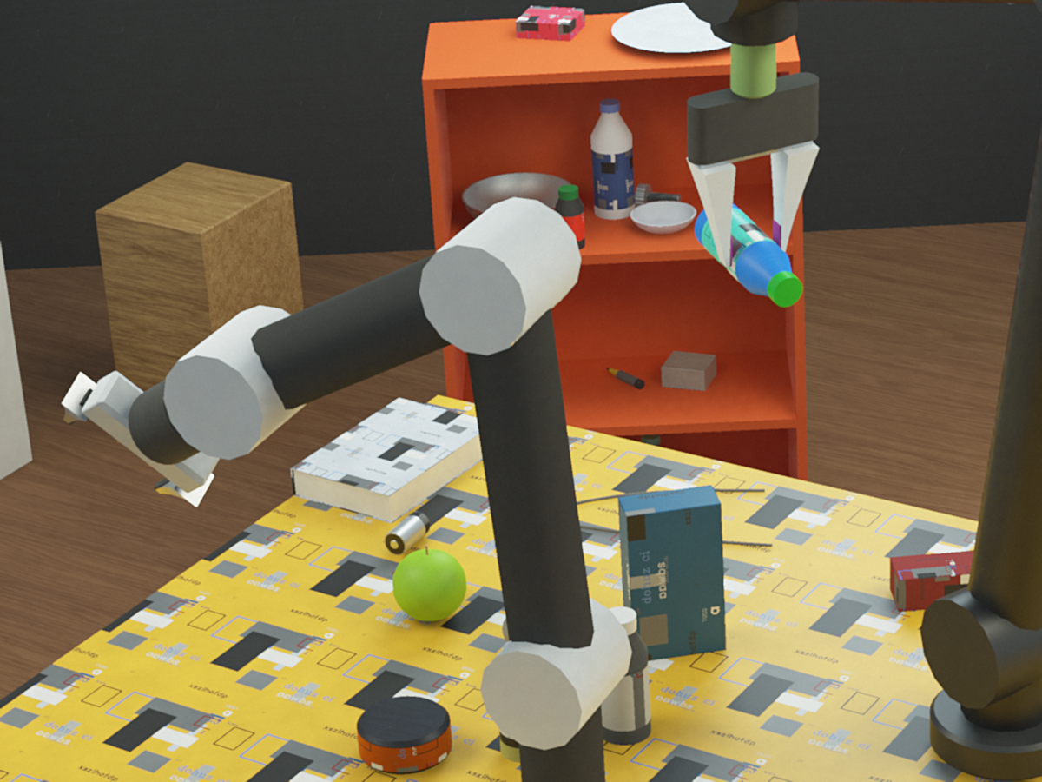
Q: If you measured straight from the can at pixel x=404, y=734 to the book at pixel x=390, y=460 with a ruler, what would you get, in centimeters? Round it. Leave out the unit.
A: 55
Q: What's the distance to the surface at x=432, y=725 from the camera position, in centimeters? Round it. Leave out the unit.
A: 266
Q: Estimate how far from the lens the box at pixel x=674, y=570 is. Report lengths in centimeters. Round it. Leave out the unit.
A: 277
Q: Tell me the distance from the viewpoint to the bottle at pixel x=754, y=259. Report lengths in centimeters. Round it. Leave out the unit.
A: 272
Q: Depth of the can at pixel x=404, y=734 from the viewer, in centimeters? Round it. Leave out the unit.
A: 265
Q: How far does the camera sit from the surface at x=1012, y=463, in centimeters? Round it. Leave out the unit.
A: 246
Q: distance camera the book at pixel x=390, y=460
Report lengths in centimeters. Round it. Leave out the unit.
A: 315
